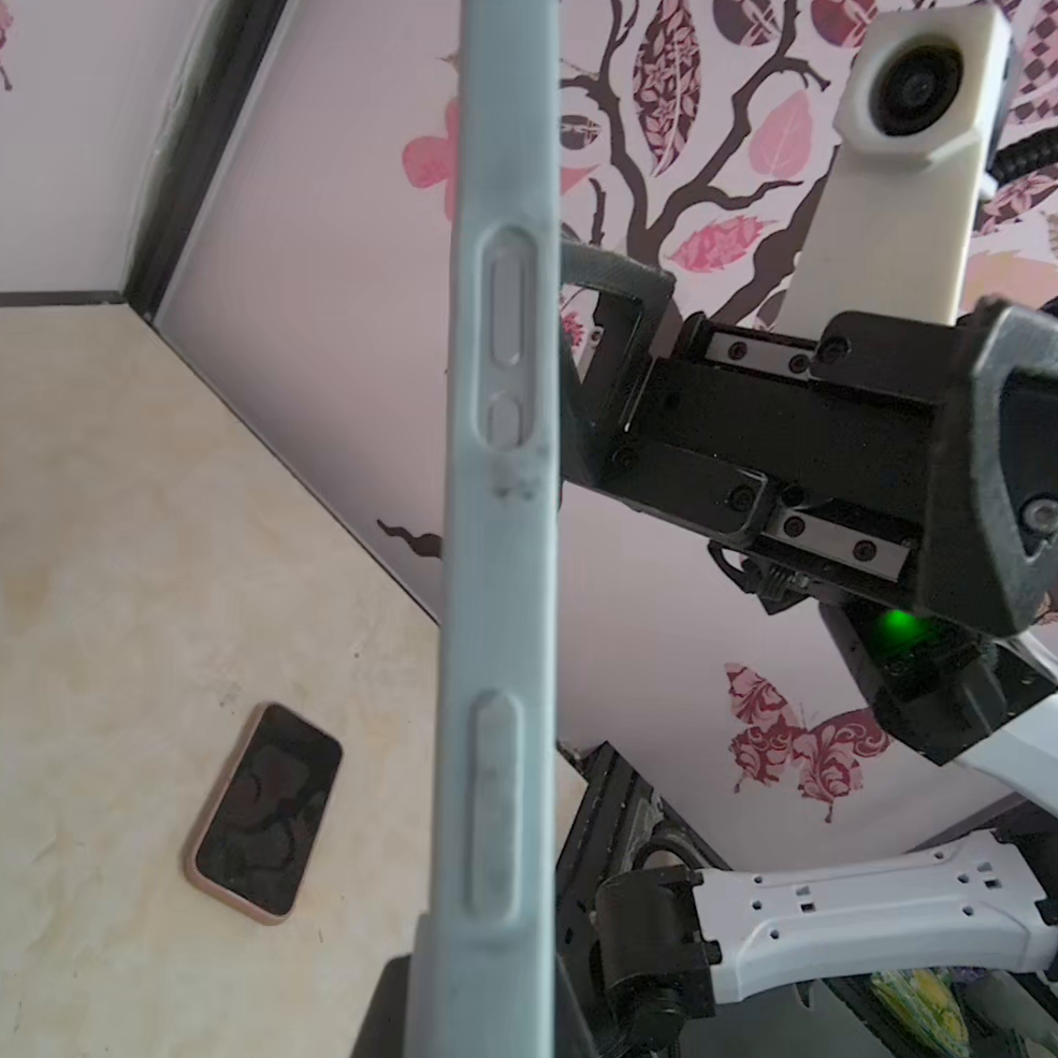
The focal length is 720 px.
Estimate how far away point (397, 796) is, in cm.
58.5
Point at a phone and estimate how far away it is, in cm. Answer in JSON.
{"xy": [247, 855], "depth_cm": 46.4}
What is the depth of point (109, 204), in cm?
75.9
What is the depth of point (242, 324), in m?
0.835
